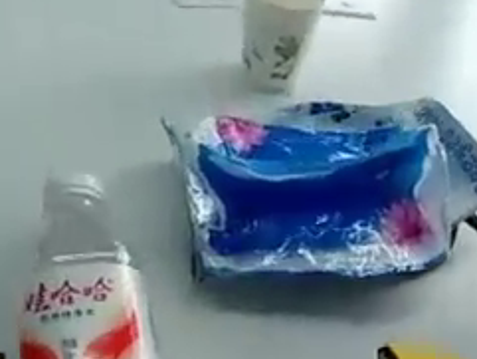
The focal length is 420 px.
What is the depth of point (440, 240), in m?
0.188
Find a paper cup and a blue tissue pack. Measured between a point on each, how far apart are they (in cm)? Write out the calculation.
Paper cup: at (282, 10), depth ≈ 29.3 cm
Blue tissue pack: at (339, 189), depth ≈ 20.8 cm
Gap across the image ≈ 12.9 cm
Depth gap = 29.3 - 20.8 = 8.5 cm
Total distance = sqrt(gap across the image^2 + depth gap^2) = sqrt(12.9^2 + 8.5^2) = 15.4 cm
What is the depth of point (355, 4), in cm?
55.7
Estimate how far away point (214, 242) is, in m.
0.204
